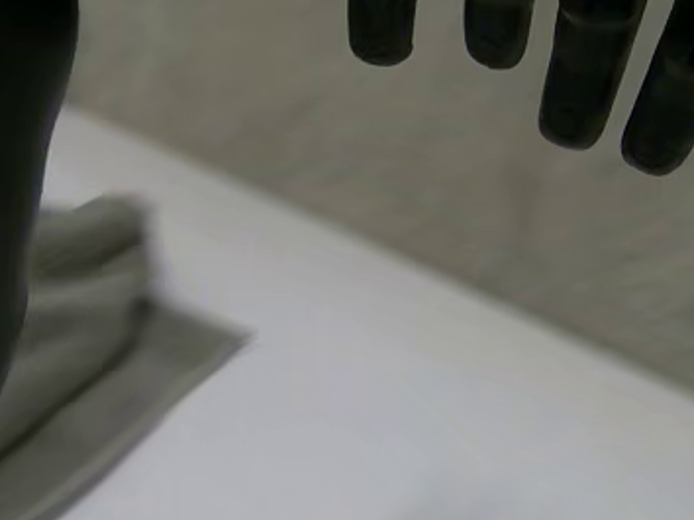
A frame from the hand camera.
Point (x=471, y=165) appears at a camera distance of 27.8 in.
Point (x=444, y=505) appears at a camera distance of 15.4 in.
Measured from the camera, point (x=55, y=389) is 15.5 in away.
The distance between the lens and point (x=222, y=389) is 17.4 in.
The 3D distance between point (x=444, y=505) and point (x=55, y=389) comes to 8.3 in.
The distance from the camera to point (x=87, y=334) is 17.2 in.
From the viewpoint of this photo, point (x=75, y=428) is 14.8 in away.
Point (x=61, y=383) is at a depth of 15.7 in.
